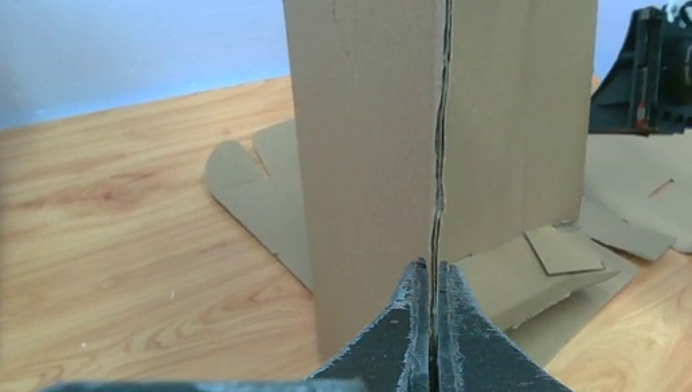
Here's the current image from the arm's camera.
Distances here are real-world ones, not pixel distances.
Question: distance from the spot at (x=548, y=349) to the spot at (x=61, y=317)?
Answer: The distance is about 345 mm.

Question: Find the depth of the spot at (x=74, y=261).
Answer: Estimated at 474 mm.

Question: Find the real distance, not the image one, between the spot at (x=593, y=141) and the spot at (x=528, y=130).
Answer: I get 348 mm.

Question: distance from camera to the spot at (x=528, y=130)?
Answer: 374 mm.

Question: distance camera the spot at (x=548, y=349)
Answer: The spot at (x=548, y=349) sits about 412 mm away.

